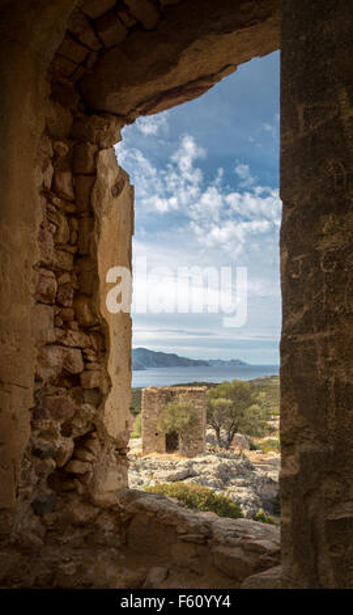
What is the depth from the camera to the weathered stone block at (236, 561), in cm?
241.0
